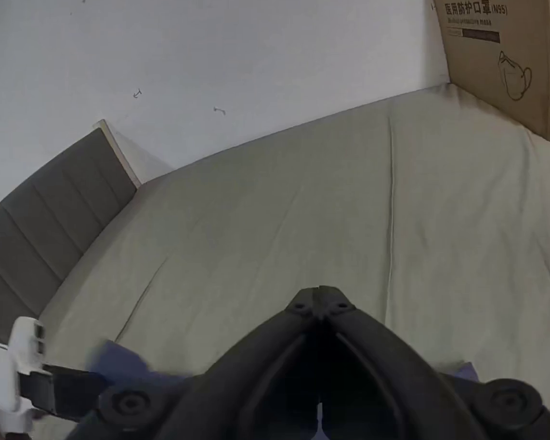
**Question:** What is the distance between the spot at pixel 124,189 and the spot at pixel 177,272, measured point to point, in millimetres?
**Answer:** Approximately 867 mm.

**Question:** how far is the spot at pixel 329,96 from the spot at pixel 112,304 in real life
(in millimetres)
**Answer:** Approximately 977 mm.

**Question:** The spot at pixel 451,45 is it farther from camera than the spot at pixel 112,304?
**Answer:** Yes.

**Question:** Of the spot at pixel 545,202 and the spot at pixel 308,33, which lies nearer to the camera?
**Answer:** The spot at pixel 545,202.

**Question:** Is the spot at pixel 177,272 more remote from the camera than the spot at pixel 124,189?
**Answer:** No.

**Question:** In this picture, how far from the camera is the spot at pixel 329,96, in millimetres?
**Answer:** Approximately 954 mm.

